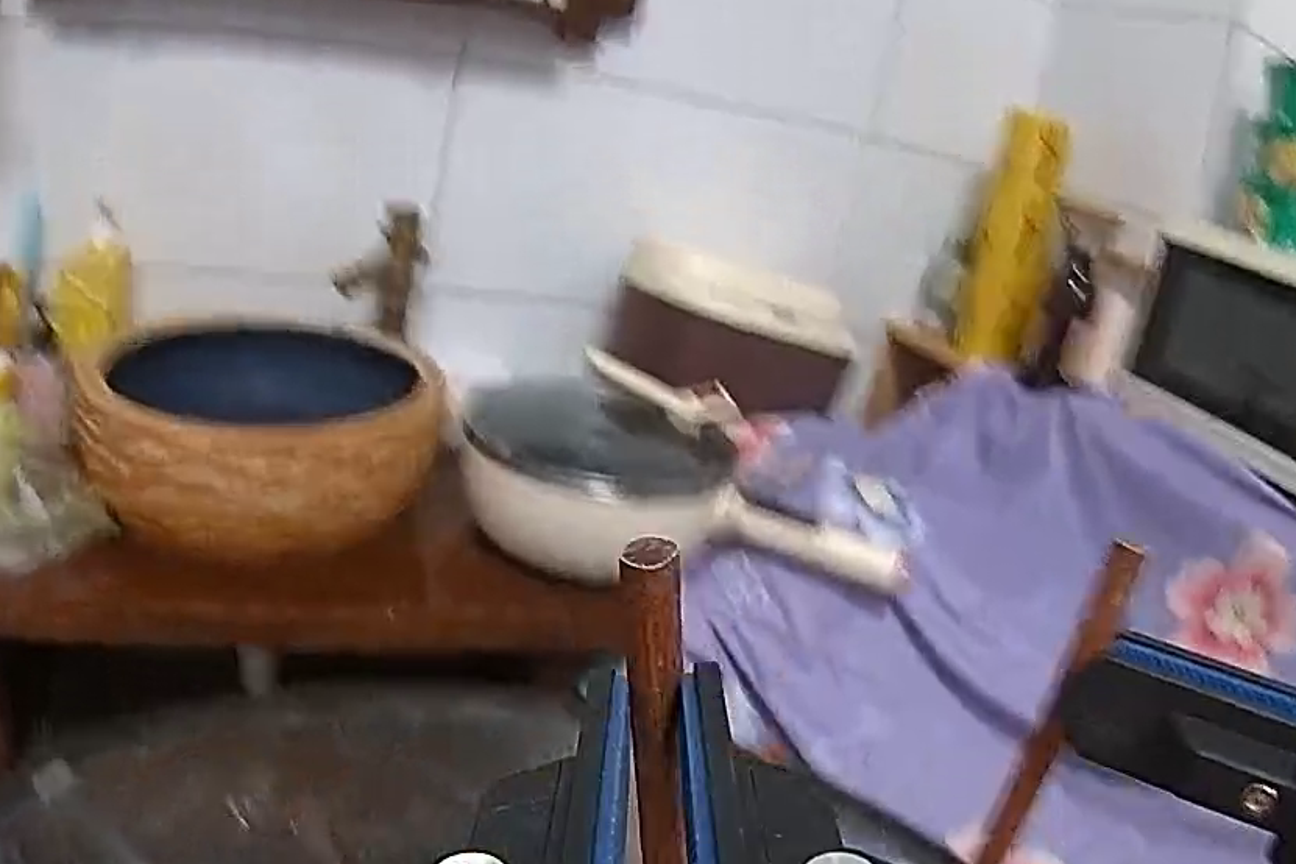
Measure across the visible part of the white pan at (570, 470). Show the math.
Actual size ≈ 44.1 cm
Edges: (461, 439), (888, 593)
Size in the image = √((888 - 461)² + (593 - 439)²) = 454 px
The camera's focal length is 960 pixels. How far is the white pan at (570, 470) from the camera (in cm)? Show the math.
Depth = focal length × actual size / size in the image = 960 × 44.1 / 454 = 93.3 cm
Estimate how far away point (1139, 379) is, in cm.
110.2
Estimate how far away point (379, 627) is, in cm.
80.6
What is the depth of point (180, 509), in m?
0.765
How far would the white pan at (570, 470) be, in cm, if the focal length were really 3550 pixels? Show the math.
Depth = focal length × actual size / size in the image = 3550 × 44.1 / 454 = 344.8 cm
